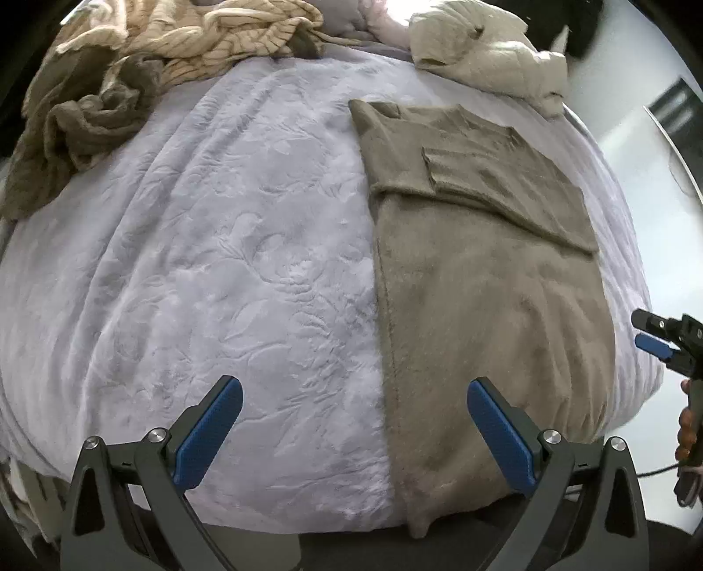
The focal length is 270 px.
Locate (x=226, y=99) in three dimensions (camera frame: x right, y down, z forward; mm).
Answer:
(-172, -267, 261)

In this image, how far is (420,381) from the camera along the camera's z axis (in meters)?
0.21

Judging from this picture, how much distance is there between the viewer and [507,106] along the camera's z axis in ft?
1.30

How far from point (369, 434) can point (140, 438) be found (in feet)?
0.67

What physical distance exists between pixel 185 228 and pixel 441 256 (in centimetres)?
25.3

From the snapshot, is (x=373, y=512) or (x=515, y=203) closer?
(x=373, y=512)

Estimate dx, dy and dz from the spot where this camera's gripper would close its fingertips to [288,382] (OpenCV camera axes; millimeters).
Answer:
(-49, 29, 63)

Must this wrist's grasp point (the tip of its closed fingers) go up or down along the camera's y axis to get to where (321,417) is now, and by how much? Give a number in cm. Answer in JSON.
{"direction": "down", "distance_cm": 5.6}

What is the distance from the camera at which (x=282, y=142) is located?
26.5 cm

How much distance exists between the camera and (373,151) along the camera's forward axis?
0.27 m

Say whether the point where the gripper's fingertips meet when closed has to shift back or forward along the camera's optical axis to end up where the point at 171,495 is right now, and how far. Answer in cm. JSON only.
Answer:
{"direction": "back", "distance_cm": 9.1}

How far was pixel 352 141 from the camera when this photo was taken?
0.29 meters

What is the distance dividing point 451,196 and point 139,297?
1.112 feet

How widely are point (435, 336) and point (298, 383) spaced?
0.395ft

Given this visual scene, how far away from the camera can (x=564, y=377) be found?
0.765ft

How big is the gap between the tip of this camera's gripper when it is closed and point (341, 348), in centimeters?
8.3

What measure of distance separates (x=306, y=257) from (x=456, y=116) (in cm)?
33.1

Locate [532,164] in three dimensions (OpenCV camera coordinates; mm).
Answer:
(312, -234, 355)

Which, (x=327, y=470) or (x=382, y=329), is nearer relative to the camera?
(x=327, y=470)

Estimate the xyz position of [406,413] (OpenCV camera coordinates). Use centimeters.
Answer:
(4.2, 9.2, 20.0)

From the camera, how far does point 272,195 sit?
0.24 m

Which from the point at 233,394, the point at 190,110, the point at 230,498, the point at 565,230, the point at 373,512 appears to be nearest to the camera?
the point at 233,394

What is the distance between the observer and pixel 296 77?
0.30 meters

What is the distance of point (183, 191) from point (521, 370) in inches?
15.37

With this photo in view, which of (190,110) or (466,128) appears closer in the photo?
(190,110)

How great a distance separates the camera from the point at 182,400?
17.4 centimetres

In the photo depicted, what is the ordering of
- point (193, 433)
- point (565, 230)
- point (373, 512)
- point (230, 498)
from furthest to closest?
point (565, 230)
point (373, 512)
point (230, 498)
point (193, 433)
